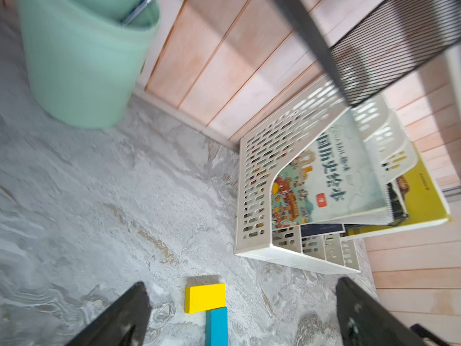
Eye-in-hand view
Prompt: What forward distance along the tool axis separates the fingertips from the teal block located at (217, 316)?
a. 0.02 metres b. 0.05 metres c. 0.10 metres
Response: c

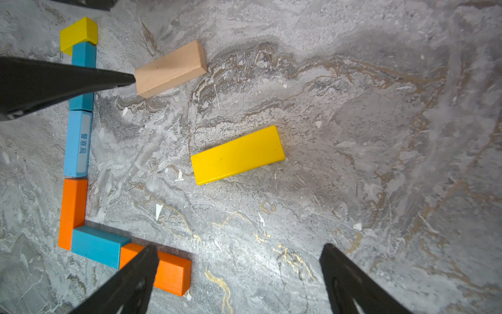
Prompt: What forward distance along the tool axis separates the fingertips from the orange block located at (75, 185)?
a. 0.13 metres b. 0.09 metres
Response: a

